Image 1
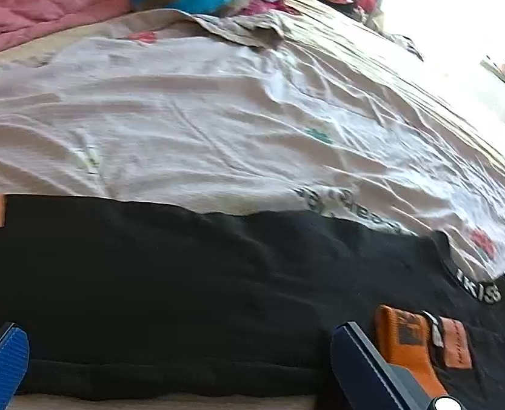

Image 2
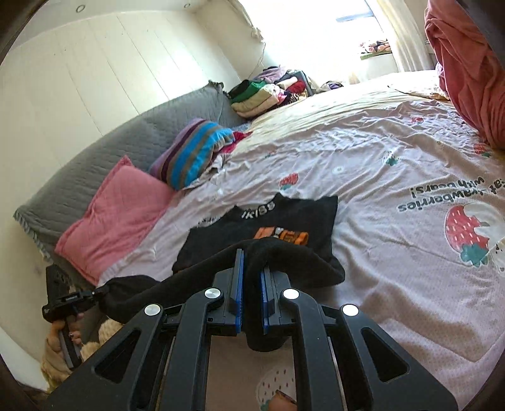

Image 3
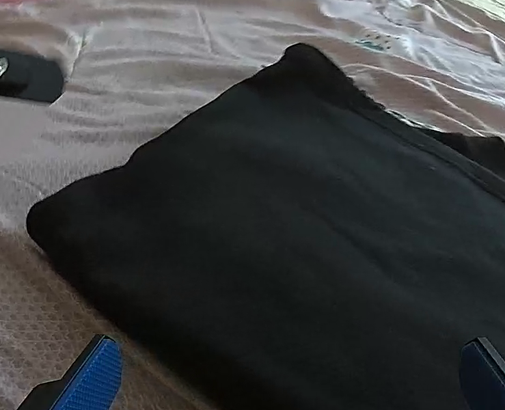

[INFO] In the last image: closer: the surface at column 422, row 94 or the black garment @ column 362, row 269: The black garment @ column 362, row 269.
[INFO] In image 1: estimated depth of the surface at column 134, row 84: 36 centimeters.
